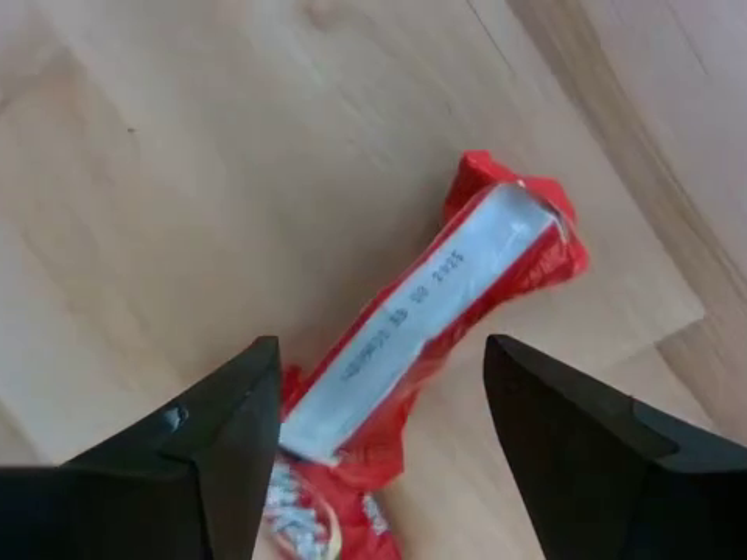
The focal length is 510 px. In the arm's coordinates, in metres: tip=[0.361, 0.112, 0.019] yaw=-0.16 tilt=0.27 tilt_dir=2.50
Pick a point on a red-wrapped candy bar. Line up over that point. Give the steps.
Red-wrapped candy bar: at (433, 333)
Going straight down, the gripper lands at: (398, 362)
Gap right in the image ≈ 0.008 m
Gap up in the image ≈ 0.009 m
Image right, in the arm's axes = (cos(yaw), sin(yaw)) = (cos(-0.16), sin(-0.16)) = (0.987, -0.159)
Image up, in the arm's axes = (-sin(yaw), cos(yaw)) = (0.159, 0.987)
Move = gap right × image right + gap up × image up = 0.008 × (0.987, -0.159) + 0.009 × (0.159, 0.987) = (0.009, 0.008) m
Goal = tip + move = (0.361, 0.112) + (0.009, 0.008) = (0.370, 0.120) m
Distance to move = √(0.009² + 0.008²) = 0.012 m
Already lined up (within 0.02 m)? 0.012 < 0.02, so yes
